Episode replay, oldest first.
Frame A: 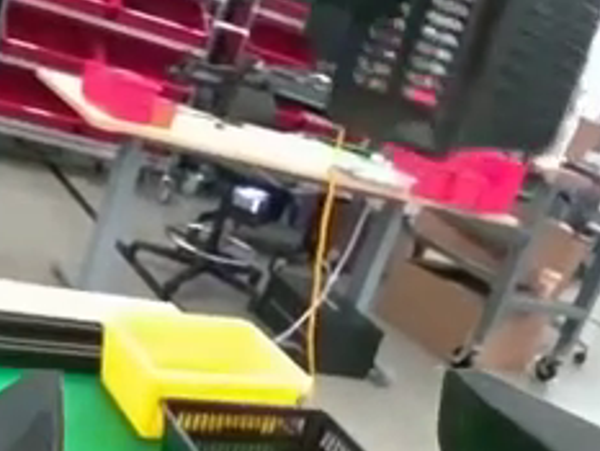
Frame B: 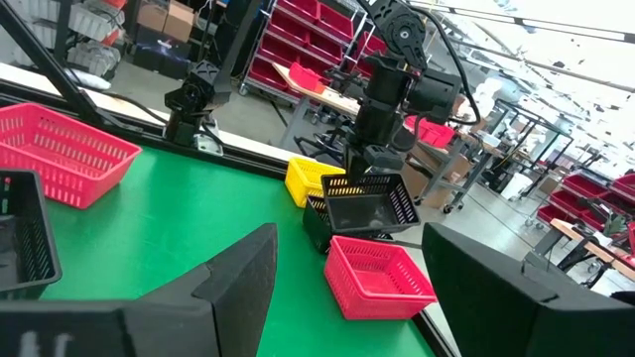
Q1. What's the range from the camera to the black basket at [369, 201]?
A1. about 0.58 meters

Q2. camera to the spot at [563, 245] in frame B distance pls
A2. about 2.43 meters

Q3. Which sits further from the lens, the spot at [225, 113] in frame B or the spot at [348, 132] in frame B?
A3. the spot at [225, 113] in frame B

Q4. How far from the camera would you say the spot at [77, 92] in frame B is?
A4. about 0.49 meters

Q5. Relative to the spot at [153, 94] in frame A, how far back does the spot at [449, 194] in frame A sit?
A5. about 0.58 meters

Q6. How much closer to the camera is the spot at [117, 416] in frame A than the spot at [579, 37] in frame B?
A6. 3.05 meters

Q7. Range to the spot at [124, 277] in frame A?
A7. about 3.22 meters

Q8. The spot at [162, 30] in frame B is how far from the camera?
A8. about 3.25 meters

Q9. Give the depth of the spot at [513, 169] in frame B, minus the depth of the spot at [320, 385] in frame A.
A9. 1.78 meters

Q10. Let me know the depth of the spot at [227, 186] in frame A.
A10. about 3.86 meters

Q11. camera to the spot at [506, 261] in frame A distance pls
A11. about 3.63 meters

